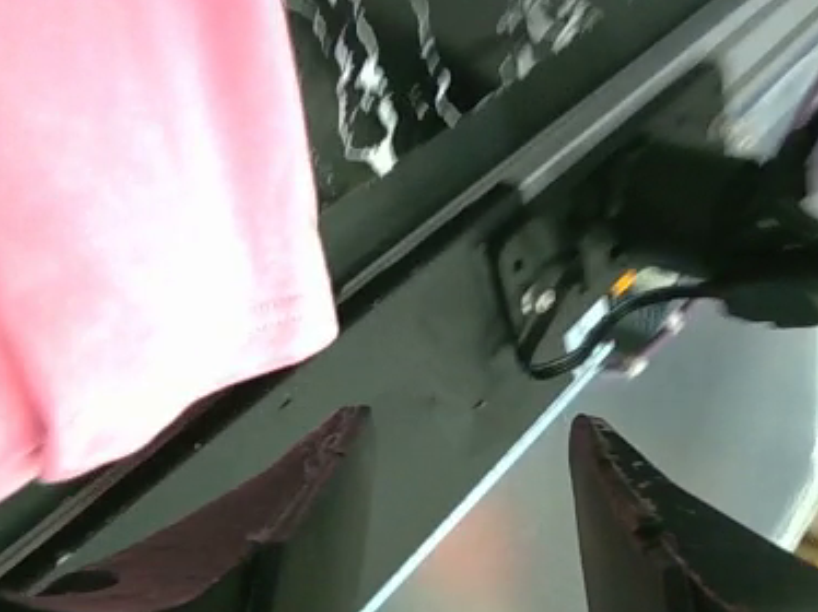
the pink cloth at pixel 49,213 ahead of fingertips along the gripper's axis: 7.9 cm.
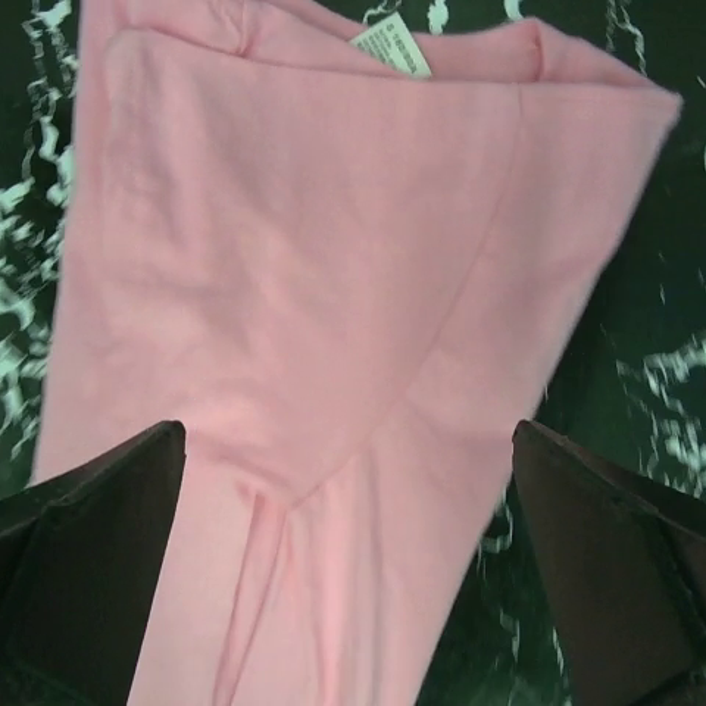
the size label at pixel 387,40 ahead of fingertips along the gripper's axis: 17.5 cm.
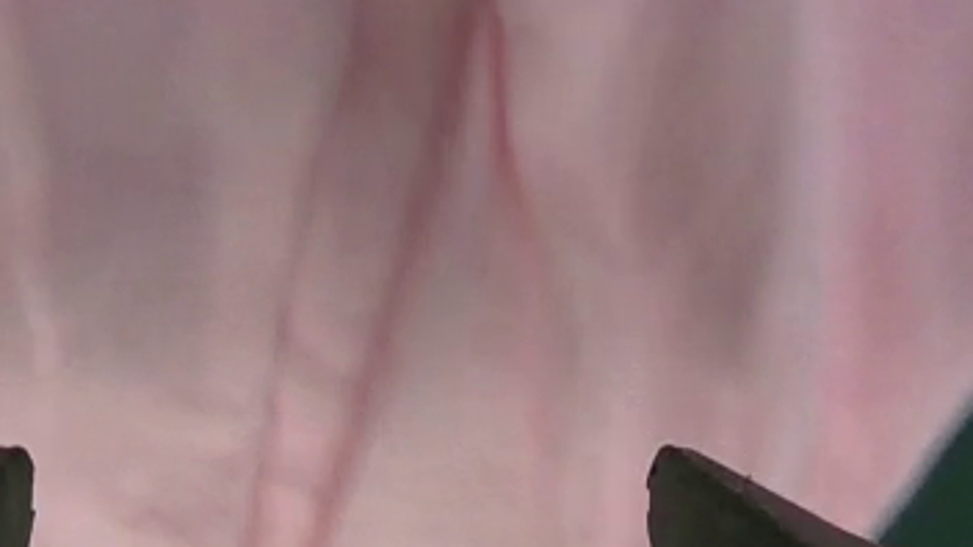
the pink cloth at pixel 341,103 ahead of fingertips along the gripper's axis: 3.9 cm.
